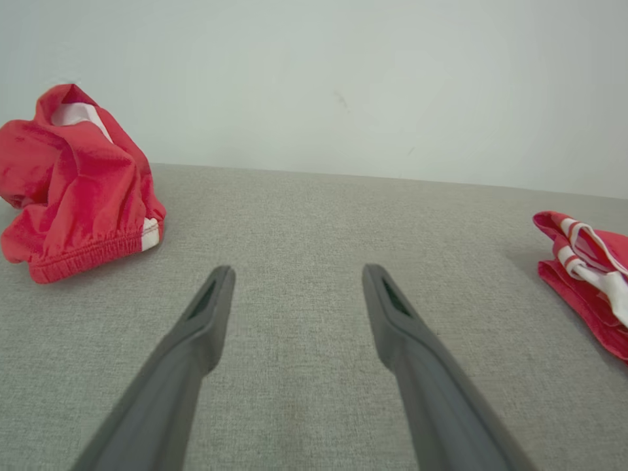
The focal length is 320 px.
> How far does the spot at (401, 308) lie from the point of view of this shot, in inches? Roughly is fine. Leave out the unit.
3
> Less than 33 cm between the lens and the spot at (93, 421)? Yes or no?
yes
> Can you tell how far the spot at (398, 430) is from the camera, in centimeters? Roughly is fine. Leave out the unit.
18
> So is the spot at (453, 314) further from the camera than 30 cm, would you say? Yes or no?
no
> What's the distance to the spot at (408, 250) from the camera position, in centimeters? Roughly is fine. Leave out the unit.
30
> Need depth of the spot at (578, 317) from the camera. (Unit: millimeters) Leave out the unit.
264
